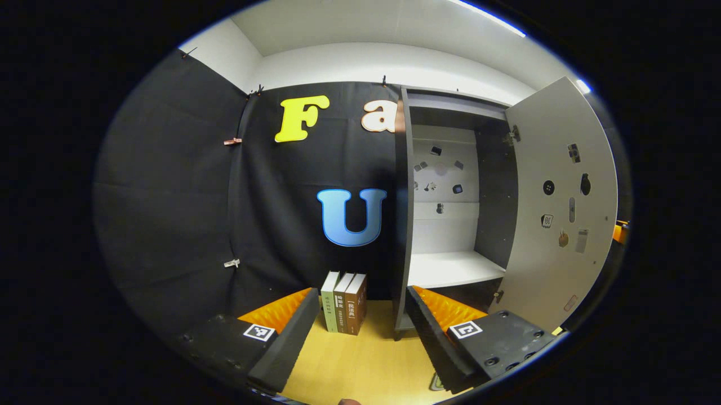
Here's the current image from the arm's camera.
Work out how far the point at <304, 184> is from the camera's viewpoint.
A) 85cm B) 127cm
A)
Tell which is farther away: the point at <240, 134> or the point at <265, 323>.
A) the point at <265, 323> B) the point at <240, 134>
B)
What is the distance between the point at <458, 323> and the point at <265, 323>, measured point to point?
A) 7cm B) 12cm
B)
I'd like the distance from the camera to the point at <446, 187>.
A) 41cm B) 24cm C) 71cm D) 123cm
C)
